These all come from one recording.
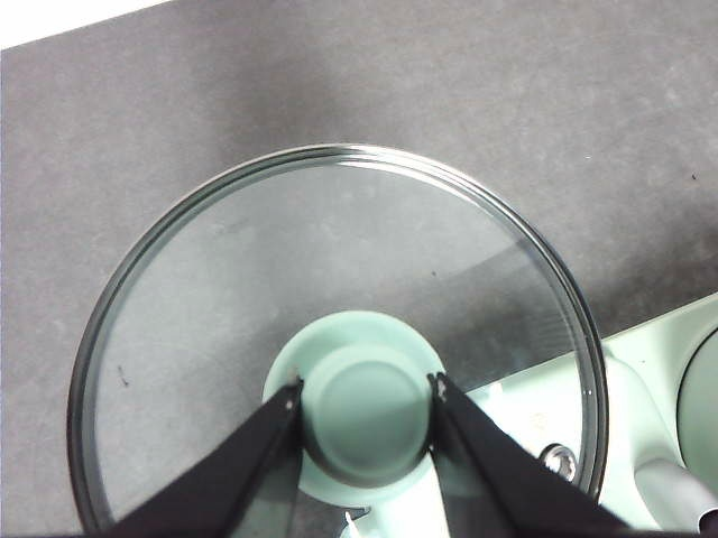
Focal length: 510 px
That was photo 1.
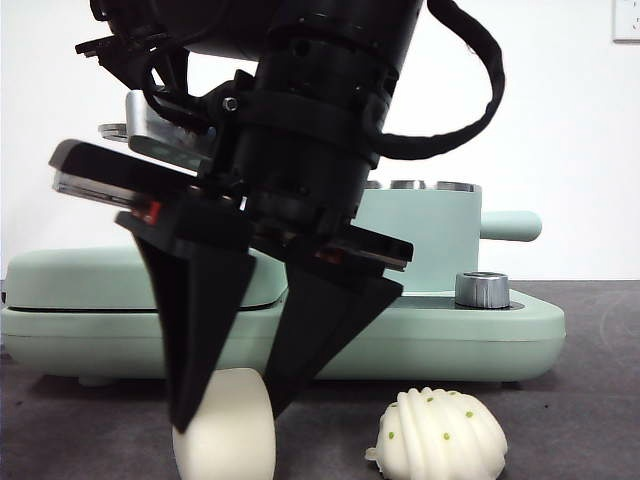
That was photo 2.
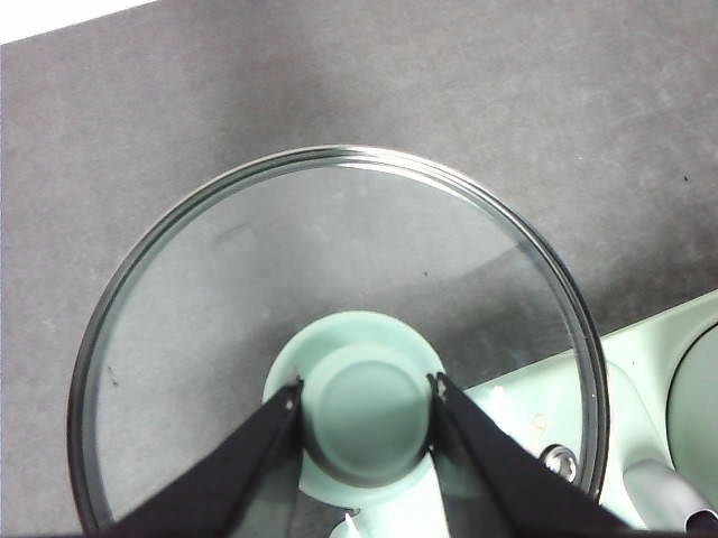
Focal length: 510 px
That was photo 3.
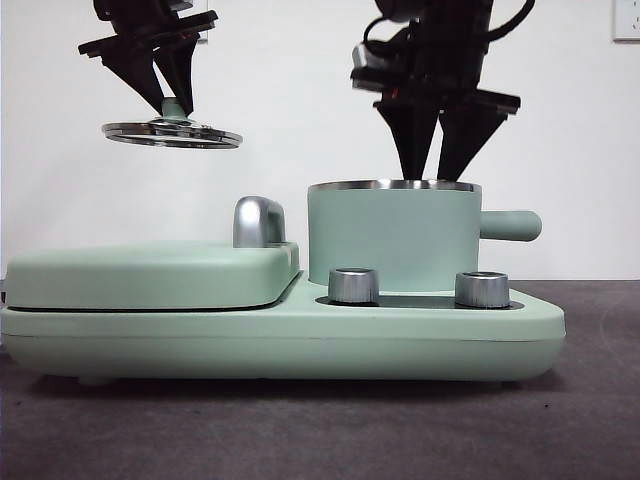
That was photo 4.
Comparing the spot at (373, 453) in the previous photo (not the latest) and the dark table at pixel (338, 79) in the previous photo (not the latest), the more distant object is the dark table at pixel (338, 79) in the previous photo (not the latest).
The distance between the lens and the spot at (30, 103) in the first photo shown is 39.7 centimeters.
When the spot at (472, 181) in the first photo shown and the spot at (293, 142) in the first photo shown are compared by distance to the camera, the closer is the spot at (472, 181) in the first photo shown.
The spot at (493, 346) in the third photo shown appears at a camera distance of 36.3 centimeters.
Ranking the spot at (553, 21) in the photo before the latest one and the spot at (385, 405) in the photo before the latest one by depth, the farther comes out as the spot at (553, 21) in the photo before the latest one.
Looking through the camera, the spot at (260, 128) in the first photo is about 40.1 centimeters away.
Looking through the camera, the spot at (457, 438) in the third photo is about 9.1 centimeters away.
